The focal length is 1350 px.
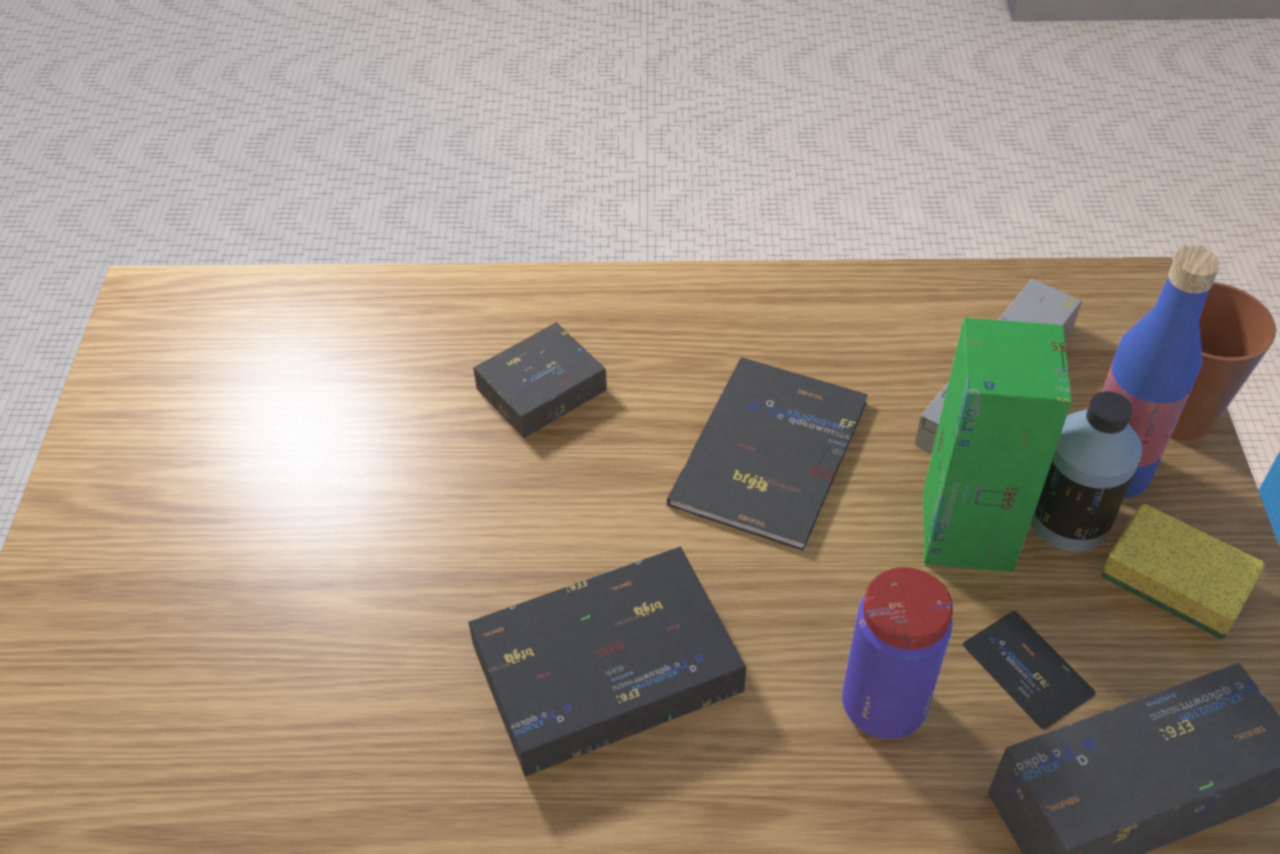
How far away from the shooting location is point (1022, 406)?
908 millimetres

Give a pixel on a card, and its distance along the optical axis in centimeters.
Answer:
[1029, 669], 99.3 centimeters

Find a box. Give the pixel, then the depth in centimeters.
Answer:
(540, 379), 115.1 centimeters

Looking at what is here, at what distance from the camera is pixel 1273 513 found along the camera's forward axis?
1533 millimetres

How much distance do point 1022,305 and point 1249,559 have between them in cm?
29.4

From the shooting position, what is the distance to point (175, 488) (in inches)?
43.96

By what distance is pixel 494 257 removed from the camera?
253.4 cm

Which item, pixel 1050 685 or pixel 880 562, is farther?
pixel 880 562

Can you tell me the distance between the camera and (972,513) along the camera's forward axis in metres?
1.000

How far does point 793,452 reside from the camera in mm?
1119

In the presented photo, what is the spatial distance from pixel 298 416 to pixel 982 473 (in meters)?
0.577

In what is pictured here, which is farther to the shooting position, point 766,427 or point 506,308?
point 506,308

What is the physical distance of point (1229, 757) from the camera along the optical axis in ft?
2.863

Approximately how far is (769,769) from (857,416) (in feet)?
1.086

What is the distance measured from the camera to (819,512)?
1089 millimetres

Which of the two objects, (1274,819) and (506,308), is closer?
(1274,819)

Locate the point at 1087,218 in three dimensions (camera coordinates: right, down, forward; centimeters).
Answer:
(85.4, -39.8, 258.1)

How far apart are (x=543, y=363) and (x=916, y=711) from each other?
1.437 ft

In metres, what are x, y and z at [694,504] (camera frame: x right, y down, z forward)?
(0.044, 0.062, 1.085)
